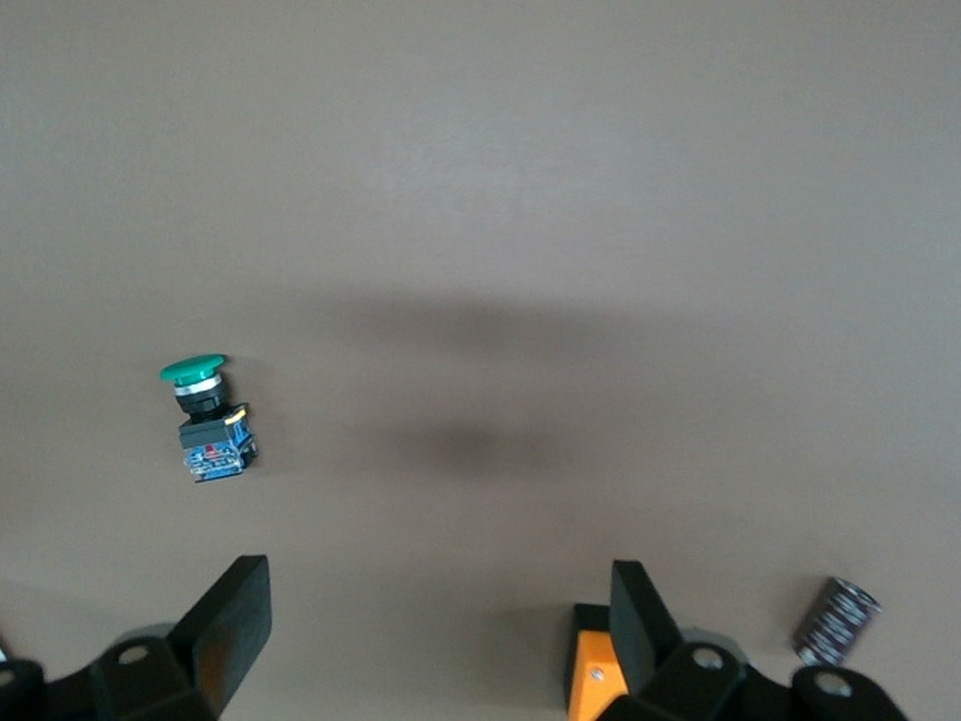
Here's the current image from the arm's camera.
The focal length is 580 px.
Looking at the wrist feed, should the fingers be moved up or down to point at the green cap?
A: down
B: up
B
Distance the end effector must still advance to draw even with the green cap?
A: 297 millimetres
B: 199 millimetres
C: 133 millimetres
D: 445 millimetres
B
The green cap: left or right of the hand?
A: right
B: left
B
